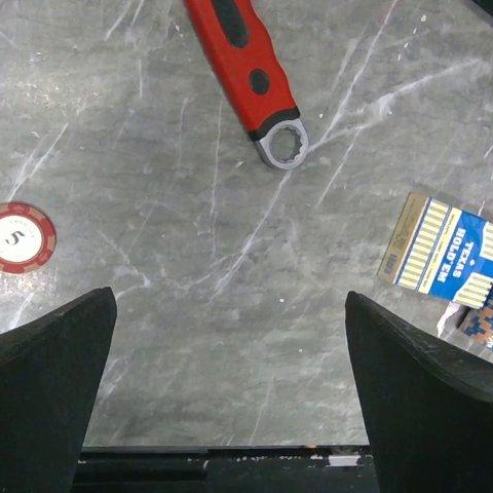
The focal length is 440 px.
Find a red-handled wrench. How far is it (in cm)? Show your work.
Pixel: (230, 30)
Edges: (224, 91), (279, 65)
Apparent span = √((279 − 224)² + (91 − 65)²) = 61 px
Physical span ≈ 3.5 cm
Depth = focal length × physical span / apparent span = 440 × 3.5 / 61 = 25.2 cm
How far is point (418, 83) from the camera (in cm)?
30.0
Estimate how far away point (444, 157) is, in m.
0.322
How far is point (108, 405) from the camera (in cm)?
29.0
